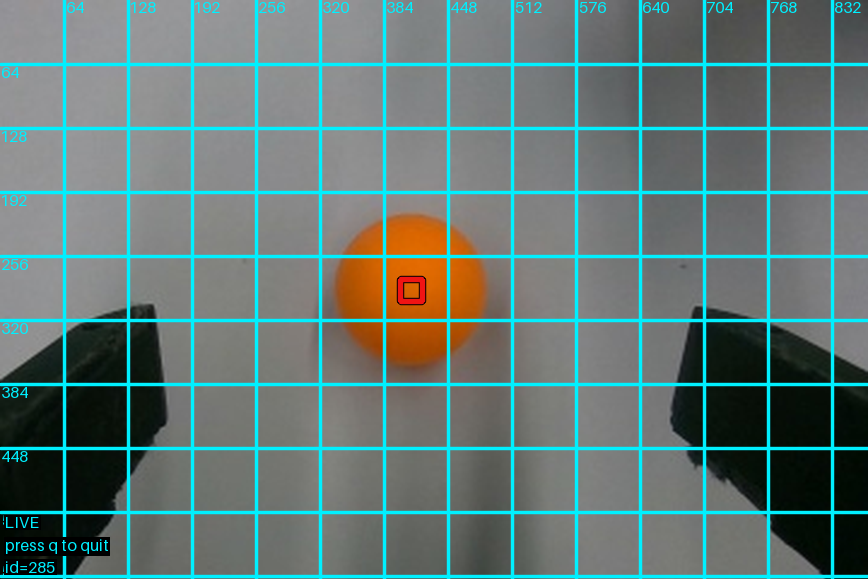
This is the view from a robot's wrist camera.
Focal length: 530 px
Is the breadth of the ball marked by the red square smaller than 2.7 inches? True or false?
True.
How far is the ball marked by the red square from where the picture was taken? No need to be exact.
Approx. 5 inches.
